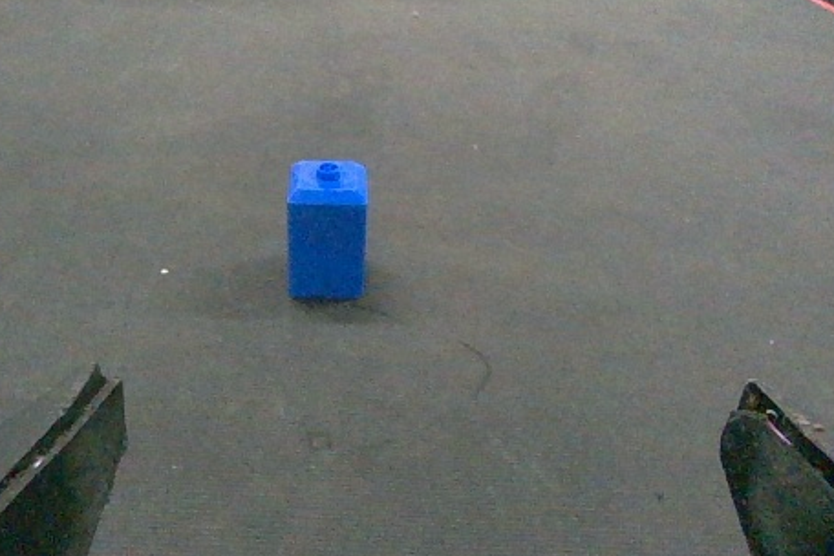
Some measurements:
Question: Does the blue crate @ x=326, y=189 appear on the left or right relative to the tool tip?
Answer: In the photo, the blue crate @ x=326, y=189 is found to the left of the gripper.

Question: From the tips of the fingers, how far forward along the approach axis is the blue crate @ x=326, y=189 in metres?
Answer: The fingertips would come level with the blue crate @ x=326, y=189 after a forward move of 0.293 m.

